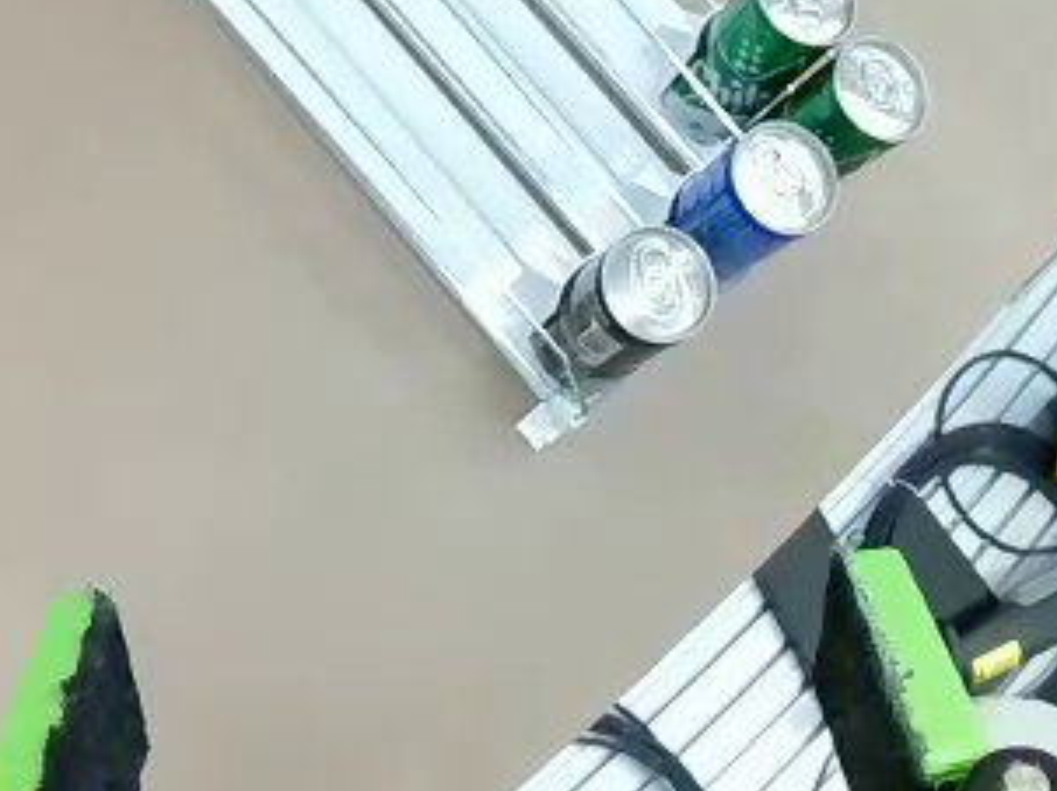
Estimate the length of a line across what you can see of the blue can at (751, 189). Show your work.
True span ≈ 4.7 cm
Edges: (724, 155), (791, 240)
Apparent span = √((791 - 724)² + (240 - 155)²) = 108 px
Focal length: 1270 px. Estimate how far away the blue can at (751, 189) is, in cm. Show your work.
Distance from the camera = focal length · true span / apparent span = 1270 · 4.7 / 108 = 55.3 cm
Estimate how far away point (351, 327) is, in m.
0.633
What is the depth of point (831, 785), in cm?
75.5
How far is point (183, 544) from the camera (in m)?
0.594
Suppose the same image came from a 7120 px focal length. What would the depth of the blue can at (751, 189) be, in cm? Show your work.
Distance from the camera = focal length · true span / apparent span = 7120 · 4.7 / 108 = 309.9 cm
